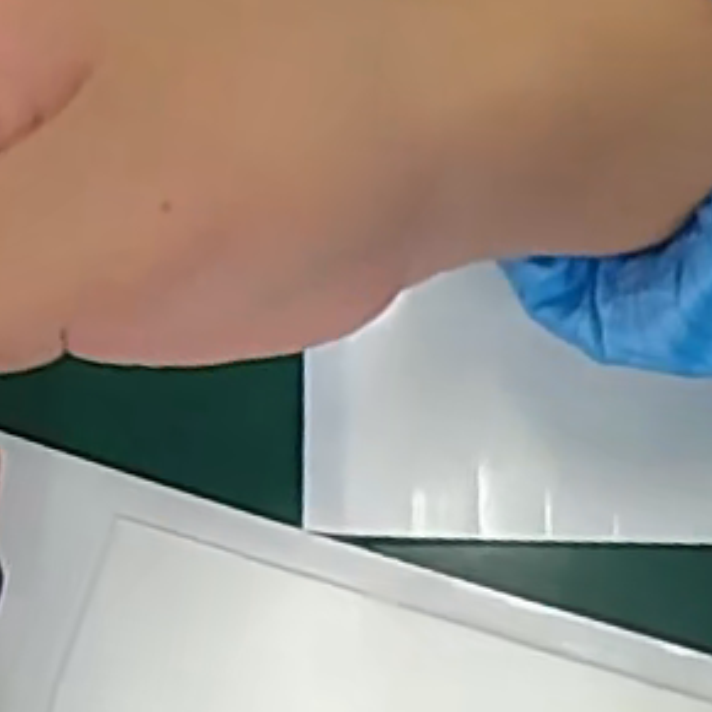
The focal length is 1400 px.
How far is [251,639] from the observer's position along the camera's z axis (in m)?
0.300

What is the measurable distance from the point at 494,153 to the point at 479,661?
0.398 feet

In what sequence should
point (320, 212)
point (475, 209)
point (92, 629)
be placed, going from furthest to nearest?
point (92, 629) > point (475, 209) > point (320, 212)

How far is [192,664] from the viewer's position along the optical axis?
0.298 meters

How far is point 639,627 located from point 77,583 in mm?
122

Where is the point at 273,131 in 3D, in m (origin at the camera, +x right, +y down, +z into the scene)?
(-0.012, -0.032, 0.201)

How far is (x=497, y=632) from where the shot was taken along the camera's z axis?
30.2 centimetres

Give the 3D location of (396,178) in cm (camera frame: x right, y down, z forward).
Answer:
(0.6, -2.7, 21.5)

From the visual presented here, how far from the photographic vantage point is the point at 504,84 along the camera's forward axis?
22.5 cm

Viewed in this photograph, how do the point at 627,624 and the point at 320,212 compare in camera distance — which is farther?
the point at 627,624

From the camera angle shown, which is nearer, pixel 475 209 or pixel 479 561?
pixel 475 209

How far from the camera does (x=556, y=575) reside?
307mm

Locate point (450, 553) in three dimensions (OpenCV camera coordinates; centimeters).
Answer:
(2.1, 4.3, 30.9)

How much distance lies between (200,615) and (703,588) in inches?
4.31

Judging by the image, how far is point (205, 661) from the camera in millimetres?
298

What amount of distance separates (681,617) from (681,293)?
0.268 feet

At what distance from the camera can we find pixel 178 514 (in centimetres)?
30.9

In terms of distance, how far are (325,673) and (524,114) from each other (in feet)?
0.434

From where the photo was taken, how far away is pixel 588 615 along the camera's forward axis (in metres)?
0.304

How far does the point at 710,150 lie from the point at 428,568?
11.0cm

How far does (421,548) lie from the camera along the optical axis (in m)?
0.309

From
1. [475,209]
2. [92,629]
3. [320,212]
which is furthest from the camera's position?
[92,629]

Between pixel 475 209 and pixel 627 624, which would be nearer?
pixel 475 209
